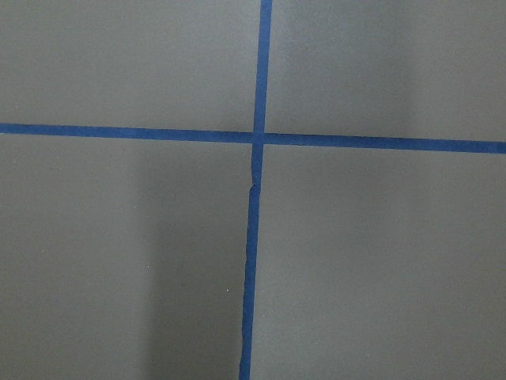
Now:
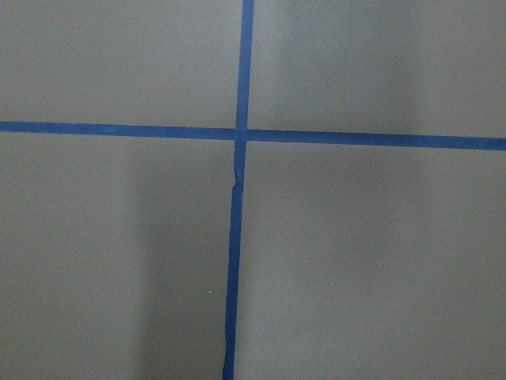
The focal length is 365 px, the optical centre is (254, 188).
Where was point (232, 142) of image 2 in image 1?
[250, 145]
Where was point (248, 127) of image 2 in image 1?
[265, 130]
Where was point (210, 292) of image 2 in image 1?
[228, 290]
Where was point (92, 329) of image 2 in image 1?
[112, 326]
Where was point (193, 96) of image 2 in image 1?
[211, 100]
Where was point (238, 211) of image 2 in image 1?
[255, 212]
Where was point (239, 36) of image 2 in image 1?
[256, 42]
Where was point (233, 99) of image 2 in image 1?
[251, 103]
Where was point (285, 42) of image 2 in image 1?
[302, 48]
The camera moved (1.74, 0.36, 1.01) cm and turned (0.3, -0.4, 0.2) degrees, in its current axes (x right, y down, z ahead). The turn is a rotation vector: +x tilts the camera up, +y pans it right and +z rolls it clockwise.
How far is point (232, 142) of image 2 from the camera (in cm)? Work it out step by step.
Same point in image 1: (250, 145)
Lens distortion: small
Corrected for the turn = (250, 145) rotated by (-0.3, 0.4, -0.2) degrees = (252, 147)
Shift in x = 252 - 232 = 20 px
Pixels from centre = 252 - 254 = -2 px
Depth = (focal length * move right - pixels from centre * move ahead) / shift = (365 * 1.74 - (-2) * 1.01) / 20 = (635.1 - (-2.02)) / 20 = 637.12 / 20 = 31.9 cm
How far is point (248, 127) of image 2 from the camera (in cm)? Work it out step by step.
Same point in image 1: (265, 130)
Lens distortion: small
Corrected for the turn = (265, 130) rotated by (-0.3, 0.4, -0.2) degrees = (267, 132)
Shift in x = 267 - 248 = 19 px
Pixels from centre = 267 - 254 = 13 px
Depth = (focal length * move right - pixels from centre * move ahead) / shift = (365 * 1.74 - 13 * 1.01) / 19 = (635.1 - 13.13) / 19 = 621.97 / 19 = 32.7 cm
